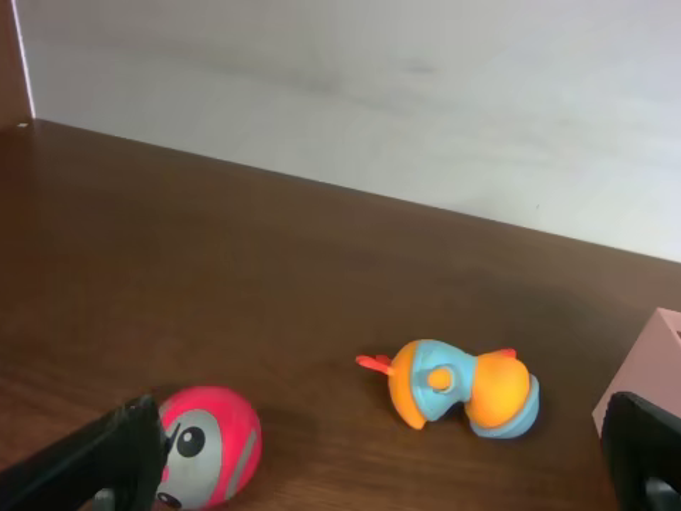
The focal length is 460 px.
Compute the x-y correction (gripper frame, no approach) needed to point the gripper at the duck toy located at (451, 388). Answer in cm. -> right: 3.9 centimeters, down: 12.5 centimeters
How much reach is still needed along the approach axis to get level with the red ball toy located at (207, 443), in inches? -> roughly 3.1 inches
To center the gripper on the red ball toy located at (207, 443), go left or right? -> left
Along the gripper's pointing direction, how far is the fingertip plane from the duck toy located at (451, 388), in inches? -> roughly 5.8 inches
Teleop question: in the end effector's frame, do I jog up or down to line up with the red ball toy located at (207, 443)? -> down
